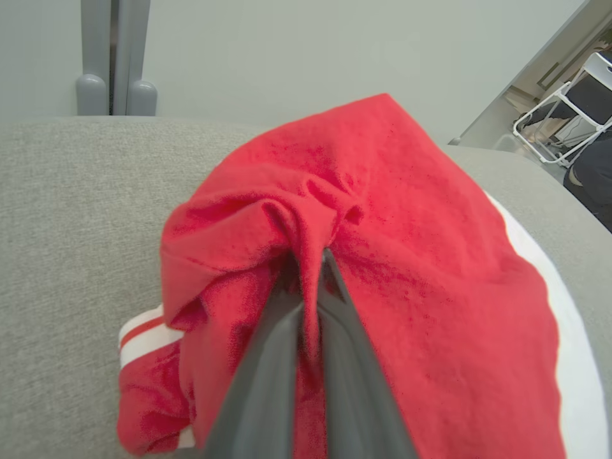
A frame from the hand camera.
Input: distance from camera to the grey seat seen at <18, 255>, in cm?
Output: 15.4 cm
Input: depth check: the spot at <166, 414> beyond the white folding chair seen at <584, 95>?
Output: no
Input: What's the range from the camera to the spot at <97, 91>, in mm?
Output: 444 mm
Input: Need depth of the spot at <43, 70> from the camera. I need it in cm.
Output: 40.1 cm
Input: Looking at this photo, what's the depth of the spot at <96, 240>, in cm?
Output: 17.1 cm
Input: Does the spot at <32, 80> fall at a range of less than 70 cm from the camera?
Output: yes
